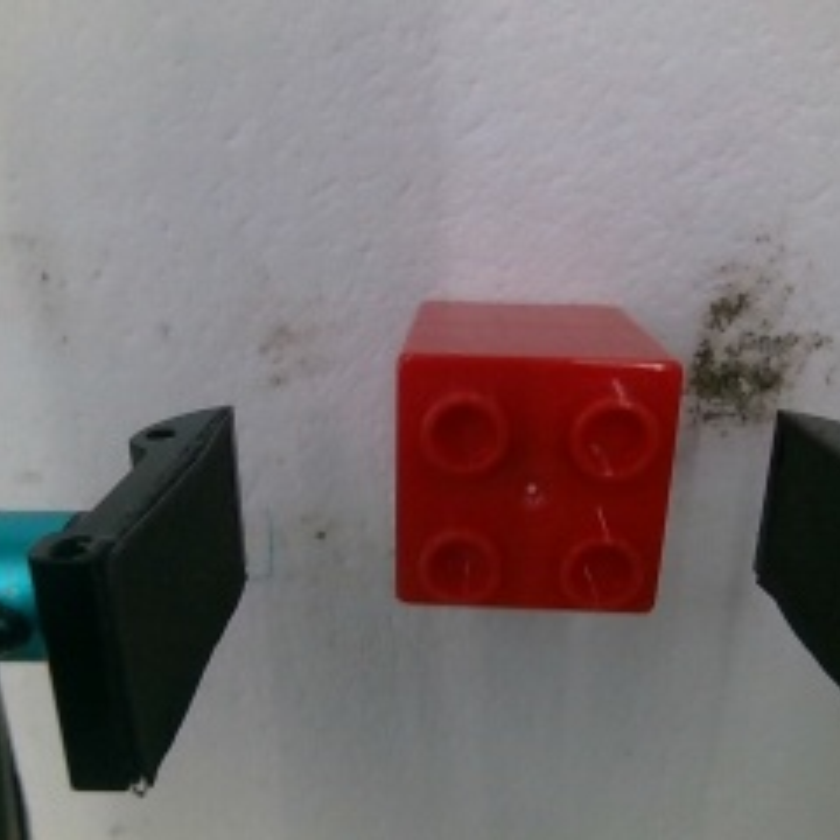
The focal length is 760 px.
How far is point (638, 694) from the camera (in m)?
0.138
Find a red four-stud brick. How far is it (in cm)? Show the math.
Pixel: (537, 456)
Edges: (398, 453), (671, 460)
Size in pixels = sqrt((671 - 398)^2 + (460 - 453)^2) = 273 px
True size ≈ 3.2 cm
Distance from the camera = focal length * true size / size in pixels = 760 * 3.2 / 273 = 8.9 cm
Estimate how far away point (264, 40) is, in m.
0.109
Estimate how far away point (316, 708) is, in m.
0.142
